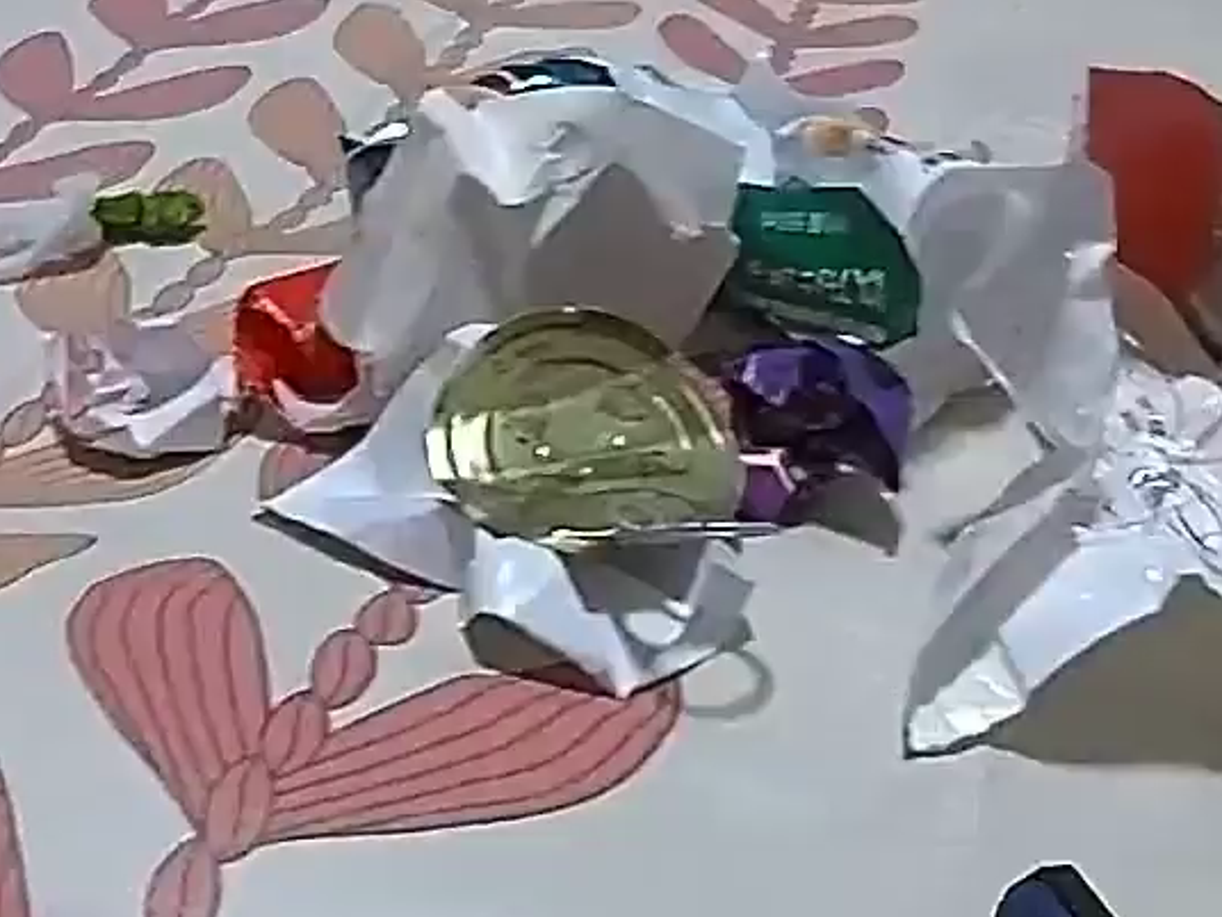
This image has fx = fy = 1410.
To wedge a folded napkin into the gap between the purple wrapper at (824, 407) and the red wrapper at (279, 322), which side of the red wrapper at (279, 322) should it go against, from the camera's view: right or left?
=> right
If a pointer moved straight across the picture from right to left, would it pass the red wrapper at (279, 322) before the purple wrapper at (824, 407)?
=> no
